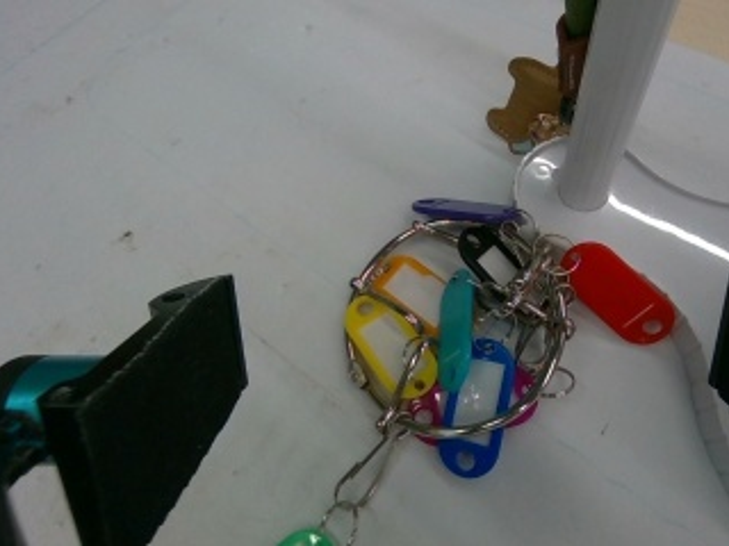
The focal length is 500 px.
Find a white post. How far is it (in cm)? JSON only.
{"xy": [607, 103], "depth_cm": 15.3}
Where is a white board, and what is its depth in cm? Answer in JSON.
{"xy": [112, 137], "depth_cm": 26.7}
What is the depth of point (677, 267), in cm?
18.3
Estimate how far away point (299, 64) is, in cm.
27.6
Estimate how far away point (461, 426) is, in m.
0.168
